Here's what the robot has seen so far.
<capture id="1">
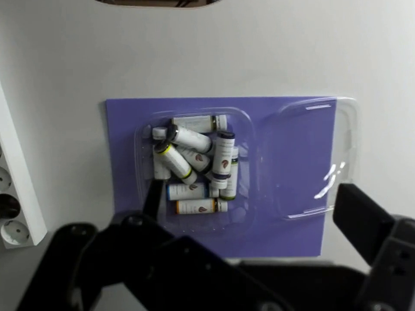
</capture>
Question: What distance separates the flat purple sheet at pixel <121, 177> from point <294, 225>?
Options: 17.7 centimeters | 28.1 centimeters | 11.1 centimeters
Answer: 28.1 centimeters

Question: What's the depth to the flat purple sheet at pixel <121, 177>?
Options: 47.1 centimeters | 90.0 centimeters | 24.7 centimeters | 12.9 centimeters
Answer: 47.1 centimeters

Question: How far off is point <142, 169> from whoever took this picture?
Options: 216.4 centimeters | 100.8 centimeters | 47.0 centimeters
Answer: 47.0 centimeters

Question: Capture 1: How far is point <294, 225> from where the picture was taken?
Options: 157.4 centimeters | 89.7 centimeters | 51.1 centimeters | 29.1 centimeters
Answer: 51.1 centimeters

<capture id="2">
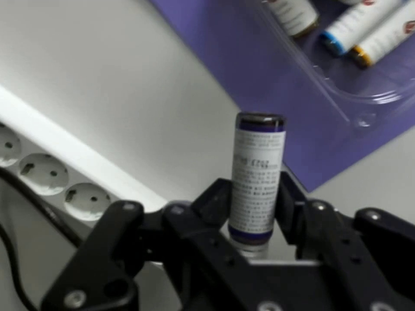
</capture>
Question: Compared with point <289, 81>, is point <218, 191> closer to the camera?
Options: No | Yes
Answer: Yes

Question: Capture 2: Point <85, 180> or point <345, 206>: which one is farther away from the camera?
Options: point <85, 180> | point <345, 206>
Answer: point <345, 206>

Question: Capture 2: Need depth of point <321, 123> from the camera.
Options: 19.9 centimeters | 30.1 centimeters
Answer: 30.1 centimeters

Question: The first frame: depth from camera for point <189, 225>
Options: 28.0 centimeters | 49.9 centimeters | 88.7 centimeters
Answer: 49.9 centimeters

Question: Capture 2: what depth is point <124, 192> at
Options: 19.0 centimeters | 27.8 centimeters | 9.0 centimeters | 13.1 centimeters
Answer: 27.8 centimeters

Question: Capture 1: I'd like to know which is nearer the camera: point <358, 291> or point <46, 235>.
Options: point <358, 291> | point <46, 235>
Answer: point <358, 291>

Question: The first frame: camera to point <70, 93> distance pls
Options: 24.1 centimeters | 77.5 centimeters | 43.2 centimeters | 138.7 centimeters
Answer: 43.2 centimeters

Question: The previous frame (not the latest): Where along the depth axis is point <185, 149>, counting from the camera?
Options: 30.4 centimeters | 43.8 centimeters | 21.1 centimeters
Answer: 43.8 centimeters

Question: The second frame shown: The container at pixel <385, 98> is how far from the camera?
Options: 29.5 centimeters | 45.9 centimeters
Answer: 29.5 centimeters

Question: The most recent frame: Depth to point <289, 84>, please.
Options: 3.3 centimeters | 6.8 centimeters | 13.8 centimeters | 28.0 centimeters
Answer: 28.0 centimeters

